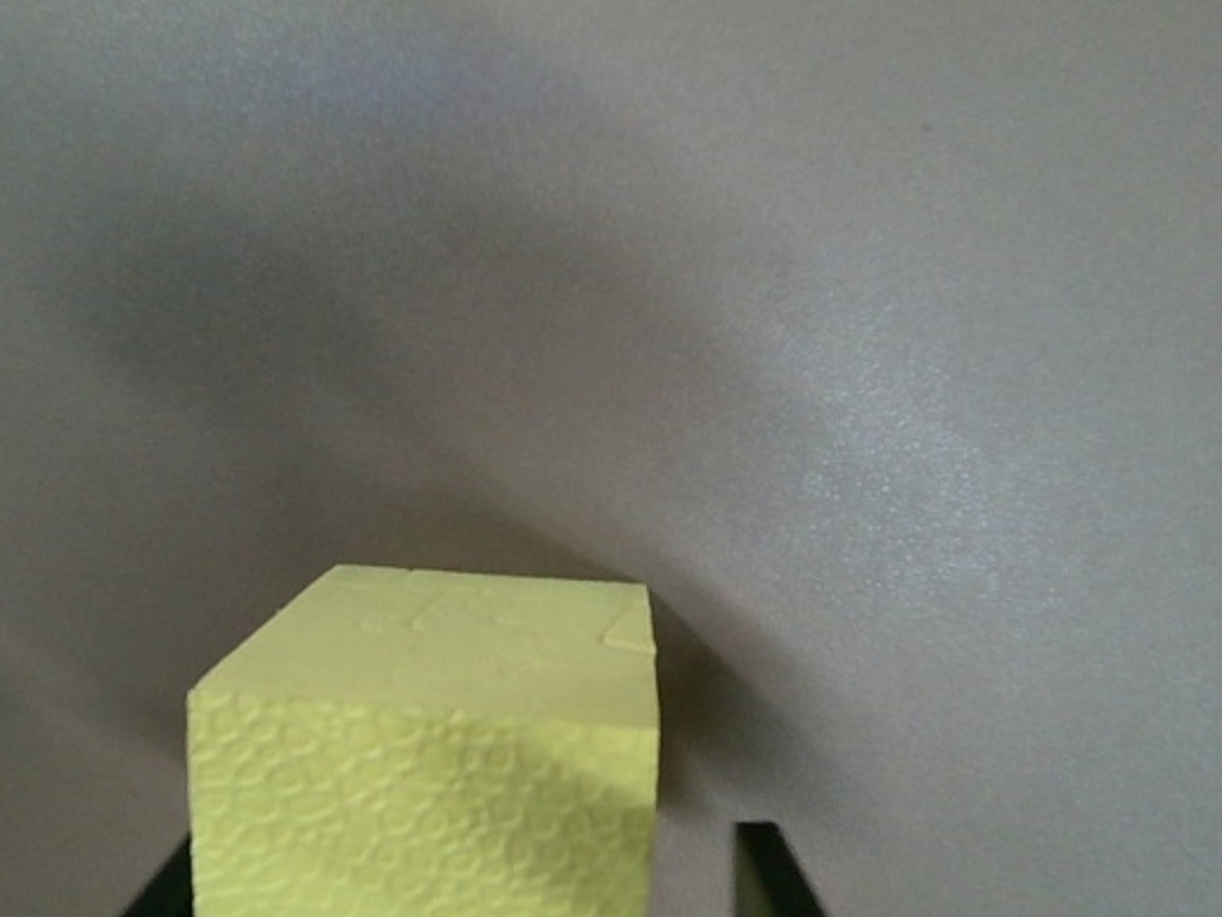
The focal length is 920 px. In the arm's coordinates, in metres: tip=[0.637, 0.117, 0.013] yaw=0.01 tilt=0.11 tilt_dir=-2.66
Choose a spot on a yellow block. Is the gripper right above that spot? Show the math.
Yellow block: at (425, 752)
Spot straight below the gripper: (487, 842)
Gap right in the image ≈ 0.001 m
Gap up in the image ≈ 0.039 m
Image right, in the arm's axes = (cos(yaw), sin(yaw)) = (cos(0.01), sin(0.01)) = (1.000, 0.010)
Image up, in the arm's axes = (-sin(yaw), cos(yaw)) = (-0.010, 1.000)
Move = gap right × image right + gap up × image up = 0.001 × (1.000, 0.010) + 0.039 × (-0.010, 1.000) = (0.001, 0.039) m
New position = tip + move = (0.637, 0.117) + (0.001, 0.039) = (0.638, 0.156) m
Distance to move = √(0.001² + 0.039²) = 0.039 m
Lined up (within 0.02 m)? 0.039 ≥ 0.02, so no
